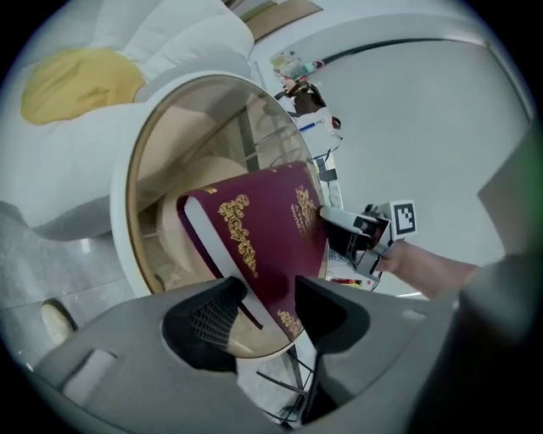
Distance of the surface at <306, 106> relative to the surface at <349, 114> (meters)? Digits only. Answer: 0.277
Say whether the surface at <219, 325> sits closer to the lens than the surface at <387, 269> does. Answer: yes
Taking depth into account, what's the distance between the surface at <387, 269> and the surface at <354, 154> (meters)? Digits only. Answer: 0.710
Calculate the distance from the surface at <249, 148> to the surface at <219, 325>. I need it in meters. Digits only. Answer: 0.526
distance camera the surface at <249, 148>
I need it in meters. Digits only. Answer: 0.466
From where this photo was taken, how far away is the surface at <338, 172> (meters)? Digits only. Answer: 0.714
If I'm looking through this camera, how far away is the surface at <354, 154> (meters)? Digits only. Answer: 0.645
